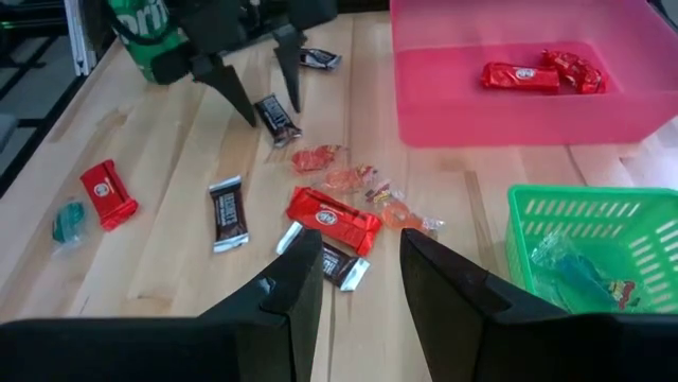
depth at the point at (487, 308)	6.1 centimetres.
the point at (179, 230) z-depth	32.1 centimetres.
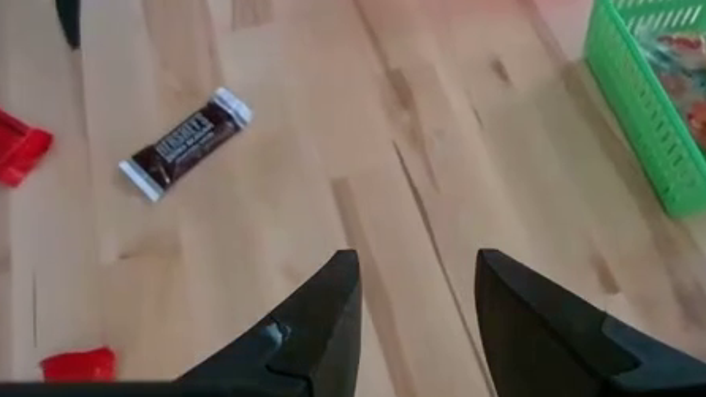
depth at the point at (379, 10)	35.4 centimetres.
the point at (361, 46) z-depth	34.1 centimetres.
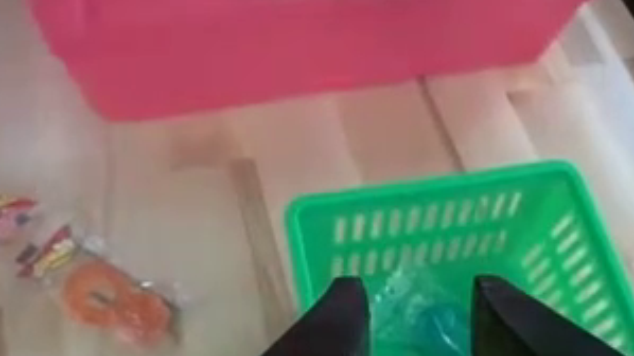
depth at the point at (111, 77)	29.7 centimetres.
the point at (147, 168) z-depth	31.2 centimetres.
